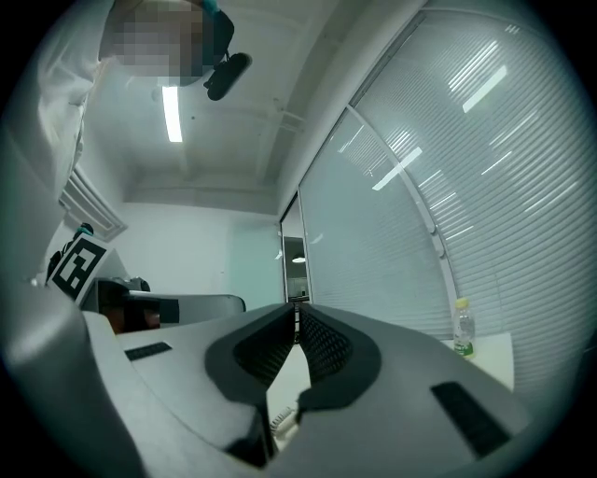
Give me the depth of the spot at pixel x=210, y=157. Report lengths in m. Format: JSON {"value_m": 2.13}
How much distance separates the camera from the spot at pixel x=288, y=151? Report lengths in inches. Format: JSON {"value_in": 89}
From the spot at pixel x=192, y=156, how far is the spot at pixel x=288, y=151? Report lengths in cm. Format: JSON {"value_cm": 178}
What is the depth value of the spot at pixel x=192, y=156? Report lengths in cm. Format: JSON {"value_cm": 199}
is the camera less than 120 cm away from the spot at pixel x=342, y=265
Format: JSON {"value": true}
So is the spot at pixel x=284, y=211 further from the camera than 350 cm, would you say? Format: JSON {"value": false}
